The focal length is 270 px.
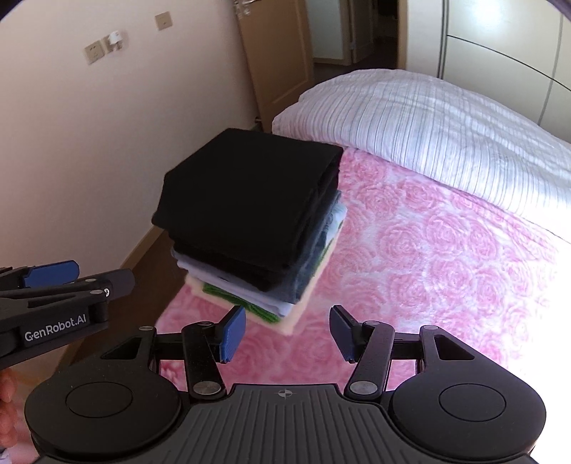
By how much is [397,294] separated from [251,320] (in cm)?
30.3

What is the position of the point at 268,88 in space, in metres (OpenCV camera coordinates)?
(-0.115, -1.092, 1.586)

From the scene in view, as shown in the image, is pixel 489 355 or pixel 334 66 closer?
pixel 489 355

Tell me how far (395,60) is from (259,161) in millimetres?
3192

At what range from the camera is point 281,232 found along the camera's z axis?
0.317 m

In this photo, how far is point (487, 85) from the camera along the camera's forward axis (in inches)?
47.65

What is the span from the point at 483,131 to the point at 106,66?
1441 millimetres

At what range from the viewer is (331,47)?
237.8 centimetres

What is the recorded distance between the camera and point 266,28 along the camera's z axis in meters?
1.297

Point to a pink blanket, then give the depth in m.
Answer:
(428, 257), 0.553 m

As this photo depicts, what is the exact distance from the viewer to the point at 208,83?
1.279 metres

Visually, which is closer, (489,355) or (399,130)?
(489,355)

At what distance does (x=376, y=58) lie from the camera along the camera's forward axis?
8.175 ft

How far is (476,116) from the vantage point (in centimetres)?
63.1

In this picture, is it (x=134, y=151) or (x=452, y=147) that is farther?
(x=134, y=151)

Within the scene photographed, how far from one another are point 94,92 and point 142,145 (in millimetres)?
389

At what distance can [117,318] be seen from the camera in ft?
3.818

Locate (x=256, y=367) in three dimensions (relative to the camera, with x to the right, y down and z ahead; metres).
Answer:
(-0.053, 0.216, 0.456)
